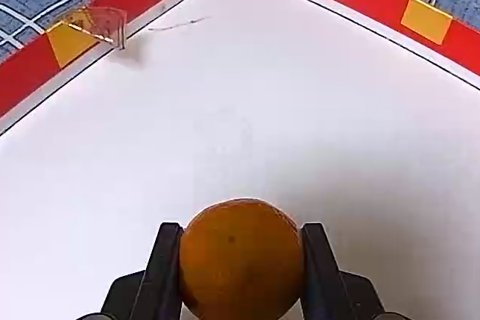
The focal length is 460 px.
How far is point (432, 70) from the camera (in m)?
0.221
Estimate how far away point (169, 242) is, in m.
0.109
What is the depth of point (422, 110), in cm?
20.3
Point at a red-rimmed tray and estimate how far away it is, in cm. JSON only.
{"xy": [276, 74], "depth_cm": 21.3}
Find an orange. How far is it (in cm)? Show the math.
Position in the image: (238, 250)
Edge pixels: (179, 264), (302, 264)
Span in pixels = 302 - 179 = 123 px
True span ≈ 2.9 cm
Distance from the camera = focal length * true span / span in pixels = 460 * 2.9 / 123 = 10.8 cm
